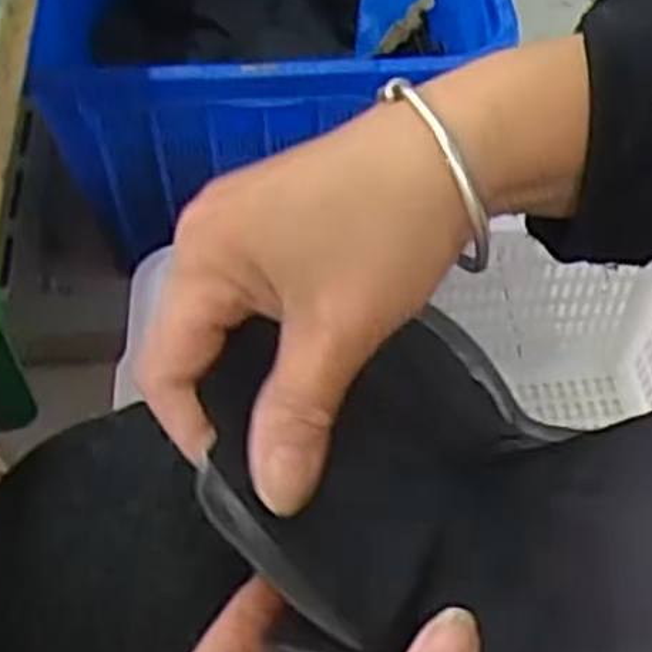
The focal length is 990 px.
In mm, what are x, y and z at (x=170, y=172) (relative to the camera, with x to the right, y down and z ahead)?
(-163, -162, 1053)

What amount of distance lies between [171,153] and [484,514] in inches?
30.66

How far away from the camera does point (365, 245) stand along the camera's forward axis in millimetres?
275

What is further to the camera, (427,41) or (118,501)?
(427,41)

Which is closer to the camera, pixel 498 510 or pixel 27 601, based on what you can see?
pixel 498 510

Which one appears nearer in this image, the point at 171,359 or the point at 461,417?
the point at 171,359

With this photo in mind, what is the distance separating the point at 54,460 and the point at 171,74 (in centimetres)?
59.9

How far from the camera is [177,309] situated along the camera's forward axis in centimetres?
28.9

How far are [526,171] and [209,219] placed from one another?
0.093m

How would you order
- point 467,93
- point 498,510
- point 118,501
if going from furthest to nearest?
point 118,501, point 498,510, point 467,93

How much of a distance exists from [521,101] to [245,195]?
8.4 cm

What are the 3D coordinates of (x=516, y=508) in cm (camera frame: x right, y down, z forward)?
(5.9, 5.6, 30.7)

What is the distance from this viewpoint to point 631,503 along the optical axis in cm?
28.8

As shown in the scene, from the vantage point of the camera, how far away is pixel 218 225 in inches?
11.11

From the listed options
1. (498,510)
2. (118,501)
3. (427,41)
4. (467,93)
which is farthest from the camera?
(427,41)

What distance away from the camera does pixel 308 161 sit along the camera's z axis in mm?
283

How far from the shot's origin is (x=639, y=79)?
27.1cm

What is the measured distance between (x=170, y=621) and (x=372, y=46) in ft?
3.386

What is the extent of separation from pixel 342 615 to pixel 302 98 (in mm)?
718

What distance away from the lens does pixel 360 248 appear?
0.276 m

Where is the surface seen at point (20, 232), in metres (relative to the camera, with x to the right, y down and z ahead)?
(-0.384, -0.121, 1.297)

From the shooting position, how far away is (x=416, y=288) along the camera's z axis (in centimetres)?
28.4

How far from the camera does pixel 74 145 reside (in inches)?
41.09
